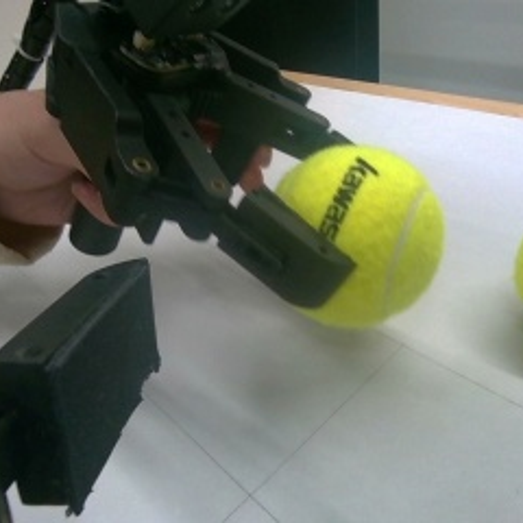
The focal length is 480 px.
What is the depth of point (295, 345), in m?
0.221
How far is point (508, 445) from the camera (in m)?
0.170
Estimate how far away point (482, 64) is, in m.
1.655
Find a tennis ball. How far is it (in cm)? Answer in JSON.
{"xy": [356, 190], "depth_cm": 14.9}
